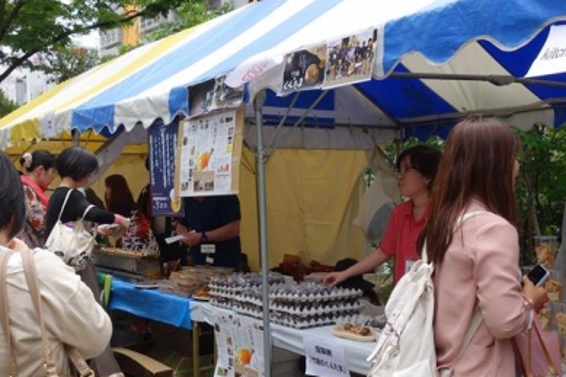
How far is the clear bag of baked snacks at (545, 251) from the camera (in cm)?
319.1
